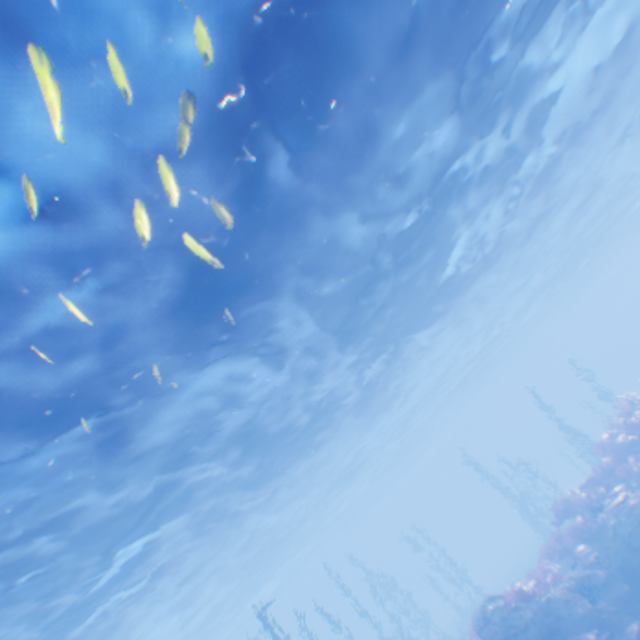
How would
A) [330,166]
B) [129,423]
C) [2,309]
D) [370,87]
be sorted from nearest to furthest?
[2,309] < [370,87] < [330,166] < [129,423]

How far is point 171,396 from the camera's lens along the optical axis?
14.6 m

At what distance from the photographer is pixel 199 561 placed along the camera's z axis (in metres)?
29.3

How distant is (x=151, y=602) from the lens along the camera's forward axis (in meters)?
28.3

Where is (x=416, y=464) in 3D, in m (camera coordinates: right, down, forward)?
(12.28, 18.77, 74.40)

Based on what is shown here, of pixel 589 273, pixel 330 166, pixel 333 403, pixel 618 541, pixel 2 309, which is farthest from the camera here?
pixel 589 273

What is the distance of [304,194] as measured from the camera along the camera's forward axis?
12.5 meters

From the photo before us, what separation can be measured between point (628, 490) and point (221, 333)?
1376 cm

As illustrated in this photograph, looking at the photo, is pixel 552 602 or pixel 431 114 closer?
pixel 431 114

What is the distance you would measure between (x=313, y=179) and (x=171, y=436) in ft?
27.3

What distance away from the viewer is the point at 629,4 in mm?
17720

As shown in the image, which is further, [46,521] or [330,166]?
[46,521]

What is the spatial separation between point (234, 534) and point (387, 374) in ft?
38.9

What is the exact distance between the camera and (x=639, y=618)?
14.7 m

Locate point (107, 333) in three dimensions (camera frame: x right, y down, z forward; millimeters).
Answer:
(-4017, 304, 10997)

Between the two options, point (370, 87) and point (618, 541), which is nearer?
point (370, 87)

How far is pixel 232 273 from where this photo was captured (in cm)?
1264

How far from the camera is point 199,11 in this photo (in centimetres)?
786

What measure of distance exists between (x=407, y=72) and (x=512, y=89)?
5268 millimetres

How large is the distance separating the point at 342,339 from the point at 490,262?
1015cm

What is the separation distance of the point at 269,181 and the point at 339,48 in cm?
254

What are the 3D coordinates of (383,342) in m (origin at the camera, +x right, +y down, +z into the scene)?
(2.59, 1.06, 24.46)

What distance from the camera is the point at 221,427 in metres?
18.4
